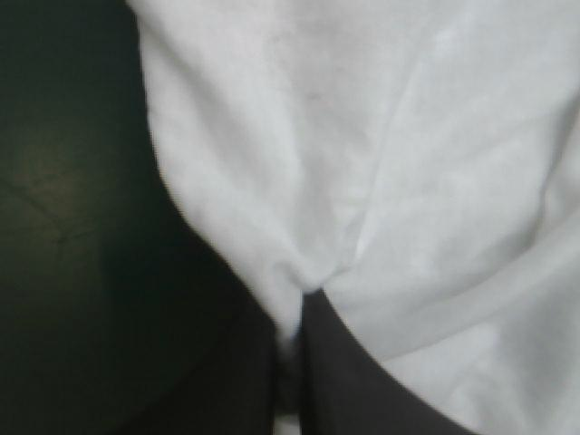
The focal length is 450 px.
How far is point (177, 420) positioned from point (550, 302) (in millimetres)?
133

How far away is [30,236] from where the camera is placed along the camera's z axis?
125mm

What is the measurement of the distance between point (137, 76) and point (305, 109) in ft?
0.151

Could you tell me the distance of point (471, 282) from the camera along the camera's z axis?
14.3 centimetres

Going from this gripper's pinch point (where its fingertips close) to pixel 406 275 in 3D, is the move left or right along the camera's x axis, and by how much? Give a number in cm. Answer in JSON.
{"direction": "right", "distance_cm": 3.5}

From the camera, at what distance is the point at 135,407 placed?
0.451 feet

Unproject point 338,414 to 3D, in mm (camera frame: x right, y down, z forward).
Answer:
(7, 30, 63)

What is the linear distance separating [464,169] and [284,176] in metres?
0.061

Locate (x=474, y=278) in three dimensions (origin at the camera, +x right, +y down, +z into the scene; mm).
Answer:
(60, 27, 144)

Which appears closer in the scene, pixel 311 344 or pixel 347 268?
pixel 311 344

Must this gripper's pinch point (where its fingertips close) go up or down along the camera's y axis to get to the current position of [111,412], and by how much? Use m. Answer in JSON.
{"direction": "down", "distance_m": 0.034}

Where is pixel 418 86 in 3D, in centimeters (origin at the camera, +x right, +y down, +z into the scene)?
(3.9, -3.2, 13.4)

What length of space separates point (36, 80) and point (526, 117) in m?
0.144

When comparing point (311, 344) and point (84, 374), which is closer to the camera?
point (311, 344)

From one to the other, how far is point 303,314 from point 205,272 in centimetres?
4.4

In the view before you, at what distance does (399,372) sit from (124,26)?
12.5 cm

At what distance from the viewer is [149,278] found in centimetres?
12.9

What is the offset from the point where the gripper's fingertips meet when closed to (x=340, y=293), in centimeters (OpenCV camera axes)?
(1.4, -0.3, 1.0)

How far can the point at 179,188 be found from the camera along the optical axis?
11.6cm

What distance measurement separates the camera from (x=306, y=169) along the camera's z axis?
0.123m

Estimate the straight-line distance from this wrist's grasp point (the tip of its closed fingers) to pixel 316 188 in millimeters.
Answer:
34

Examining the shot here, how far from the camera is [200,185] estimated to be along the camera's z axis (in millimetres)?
116

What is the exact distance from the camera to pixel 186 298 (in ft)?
0.434

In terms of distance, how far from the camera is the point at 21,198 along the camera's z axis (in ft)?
0.402
